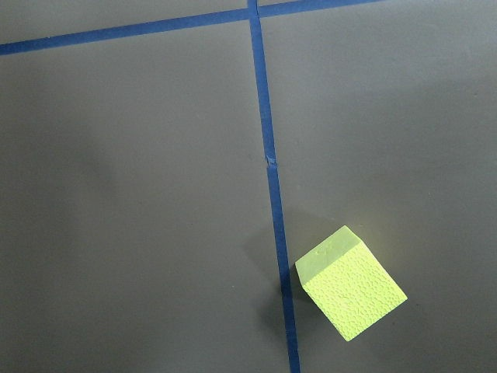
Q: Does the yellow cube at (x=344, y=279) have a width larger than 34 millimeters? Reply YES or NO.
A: YES
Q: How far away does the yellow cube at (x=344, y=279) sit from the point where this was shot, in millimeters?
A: roughly 281 millimeters
